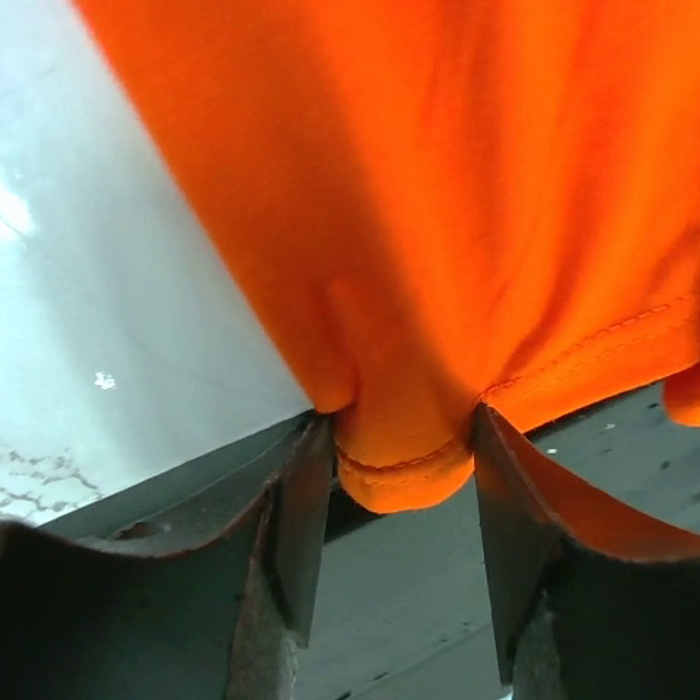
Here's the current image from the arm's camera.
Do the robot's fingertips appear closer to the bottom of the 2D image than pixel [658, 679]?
no
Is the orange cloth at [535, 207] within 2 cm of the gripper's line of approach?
no
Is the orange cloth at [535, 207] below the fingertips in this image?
no
